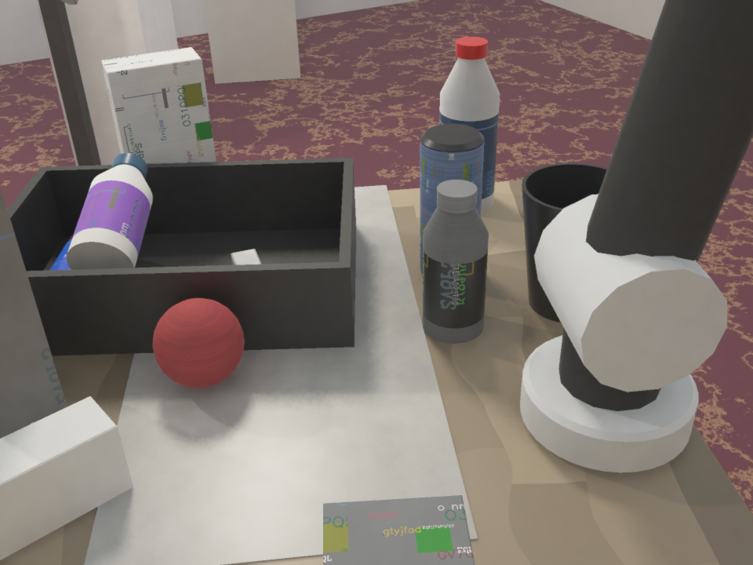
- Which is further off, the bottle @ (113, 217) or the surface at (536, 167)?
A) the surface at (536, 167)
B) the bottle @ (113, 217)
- A) the surface at (536, 167)
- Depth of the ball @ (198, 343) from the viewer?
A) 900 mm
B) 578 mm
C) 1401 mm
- B) 578 mm
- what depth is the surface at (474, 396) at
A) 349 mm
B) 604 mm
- B) 604 mm
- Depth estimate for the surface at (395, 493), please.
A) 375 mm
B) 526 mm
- B) 526 mm
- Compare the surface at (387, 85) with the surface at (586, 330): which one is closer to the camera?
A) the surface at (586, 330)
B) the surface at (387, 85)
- A) the surface at (586, 330)
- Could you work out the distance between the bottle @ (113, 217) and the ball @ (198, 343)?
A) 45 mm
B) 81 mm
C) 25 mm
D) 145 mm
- D) 145 mm
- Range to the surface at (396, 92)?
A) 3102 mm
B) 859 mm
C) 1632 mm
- A) 3102 mm
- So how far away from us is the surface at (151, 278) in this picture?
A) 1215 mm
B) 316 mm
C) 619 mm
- C) 619 mm
